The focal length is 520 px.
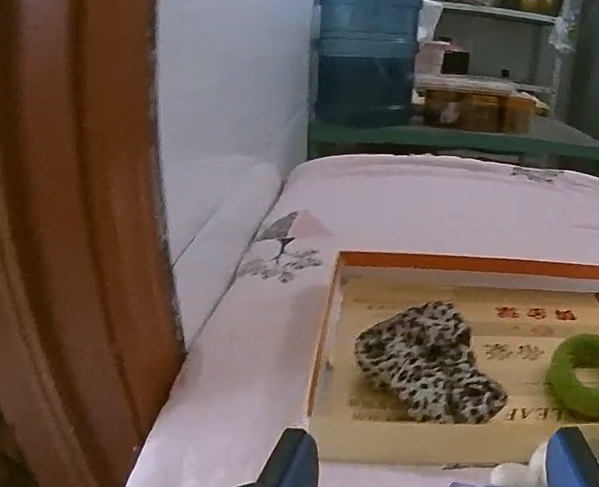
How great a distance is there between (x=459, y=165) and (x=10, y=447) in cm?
76.6

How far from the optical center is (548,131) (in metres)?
1.360

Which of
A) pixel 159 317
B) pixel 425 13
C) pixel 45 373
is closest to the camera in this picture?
pixel 45 373

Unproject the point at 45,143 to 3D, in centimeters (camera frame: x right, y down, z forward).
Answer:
(-14.7, -5.8, 26.6)

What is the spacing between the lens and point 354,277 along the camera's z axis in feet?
1.598

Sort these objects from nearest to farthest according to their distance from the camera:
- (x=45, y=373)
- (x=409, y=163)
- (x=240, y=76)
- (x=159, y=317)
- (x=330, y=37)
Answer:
(x=45, y=373) → (x=159, y=317) → (x=240, y=76) → (x=409, y=163) → (x=330, y=37)

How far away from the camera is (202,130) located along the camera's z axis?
45.3cm

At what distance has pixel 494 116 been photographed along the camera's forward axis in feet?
4.147

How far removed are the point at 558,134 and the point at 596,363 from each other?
1165 mm

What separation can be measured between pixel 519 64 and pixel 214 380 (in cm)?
249.3

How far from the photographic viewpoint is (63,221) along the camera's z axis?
11.12 inches

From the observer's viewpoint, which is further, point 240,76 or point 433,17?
point 433,17

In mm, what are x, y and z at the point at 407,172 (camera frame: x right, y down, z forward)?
(173, -117, 829)

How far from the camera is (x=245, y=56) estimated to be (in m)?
0.585

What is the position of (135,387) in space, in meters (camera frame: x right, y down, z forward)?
(-0.117, 0.093, 0.335)

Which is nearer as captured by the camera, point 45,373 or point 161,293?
point 45,373

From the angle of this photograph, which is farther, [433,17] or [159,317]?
[433,17]

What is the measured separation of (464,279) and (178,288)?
26.2cm

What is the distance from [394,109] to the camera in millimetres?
1329

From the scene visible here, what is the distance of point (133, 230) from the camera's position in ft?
1.071

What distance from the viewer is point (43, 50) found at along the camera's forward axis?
0.807 ft

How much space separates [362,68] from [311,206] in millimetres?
723

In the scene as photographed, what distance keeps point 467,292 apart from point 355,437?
9.26 inches
